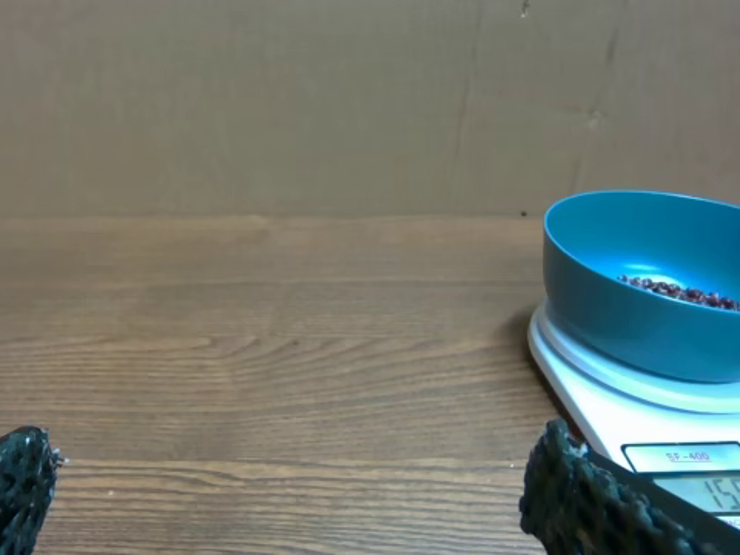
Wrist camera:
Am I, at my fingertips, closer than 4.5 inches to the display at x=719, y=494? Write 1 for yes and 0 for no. 0
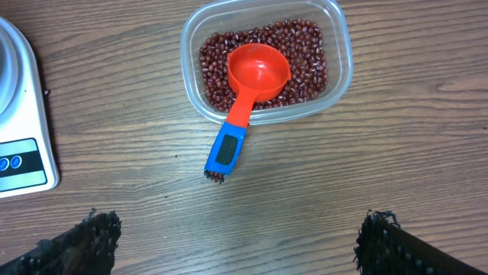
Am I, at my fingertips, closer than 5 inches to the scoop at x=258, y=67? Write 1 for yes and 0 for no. 0
